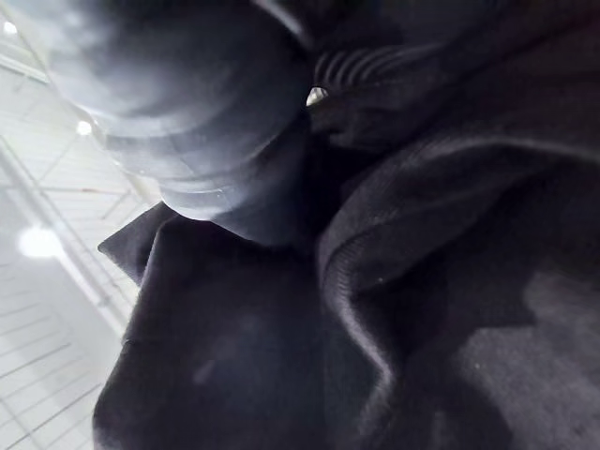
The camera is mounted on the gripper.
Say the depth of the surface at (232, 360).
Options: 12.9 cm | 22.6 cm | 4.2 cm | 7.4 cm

7.4 cm

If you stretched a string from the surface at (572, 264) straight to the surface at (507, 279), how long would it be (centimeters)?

1.3 cm

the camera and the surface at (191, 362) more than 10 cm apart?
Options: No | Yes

No

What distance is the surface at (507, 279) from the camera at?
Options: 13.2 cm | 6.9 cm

6.9 cm

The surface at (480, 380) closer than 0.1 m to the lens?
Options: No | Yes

Yes

